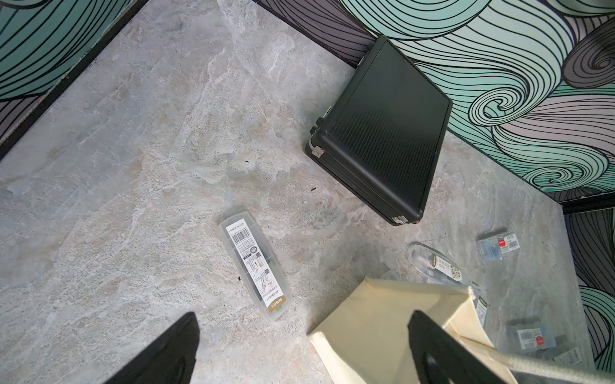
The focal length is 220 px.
Across and up/down, how far is the black briefcase from where the TCP is pointing?
11.5 cm right / 0.3 cm up
Exercise: find the lateral displacement from the fingertips to the barcode label at [242, 234].
7.7 cm left
How far must you still advance to be level with the black briefcase?
28.1 cm
Distance of the barcode label at [242, 234] from the lens?
27.4 cm
